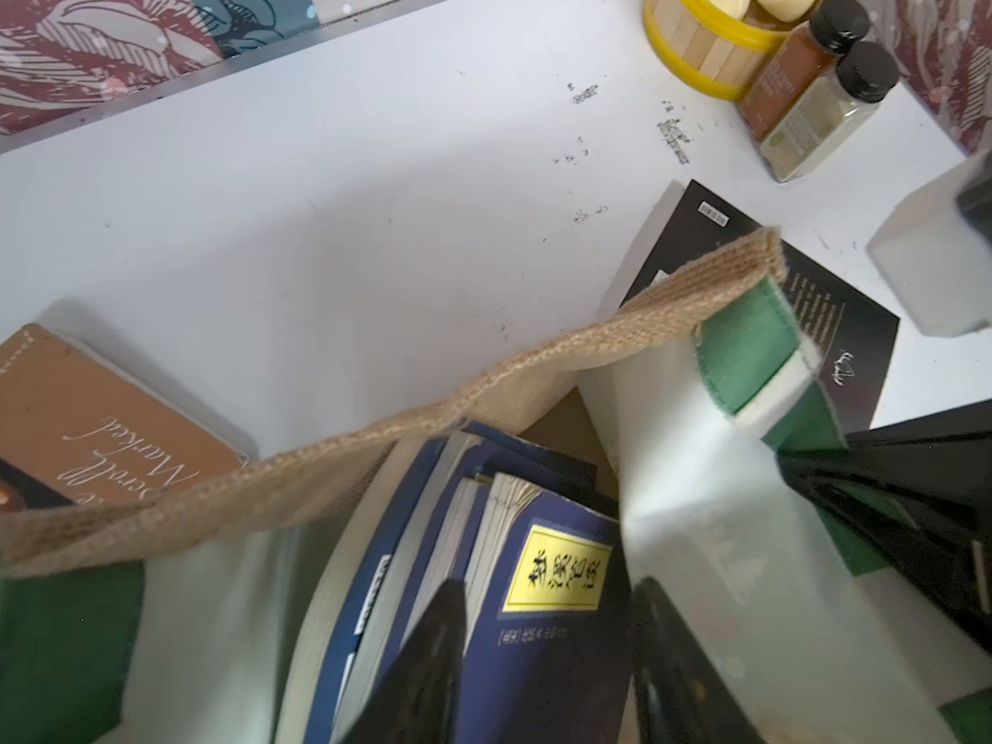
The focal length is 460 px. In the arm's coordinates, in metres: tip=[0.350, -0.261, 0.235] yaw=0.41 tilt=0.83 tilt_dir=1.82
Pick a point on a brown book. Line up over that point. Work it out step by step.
Brown book: at (49, 431)
Spot straight below the gripper: (513, 565)
Gap right in the picture ≈ -0.253 m
Gap up in the picture ≈ 0.060 m
Picture right, in the arm's axes = (cos(yaw), sin(yaw)) = (cos(0.41), sin(0.41)) = (0.917, 0.399)
Picture up, in the arm's axes = (-sin(yaw), cos(yaw)) = (-0.399, 0.917)
Move = gap right * picture right + gap up * picture up = -0.253 * (0.917, 0.399) + 0.060 * (-0.399, 0.917) = (-0.256, -0.046) m
Target = tip + move = (0.350, -0.261) + (-0.256, -0.046) = (0.094, -0.307) m
Distance to move = sqrt((-0.256)^2 + (-0.046)^2) = 0.260 m
Lined up before the move (within 0.02 m)? 0.260 >= 0.02, so no
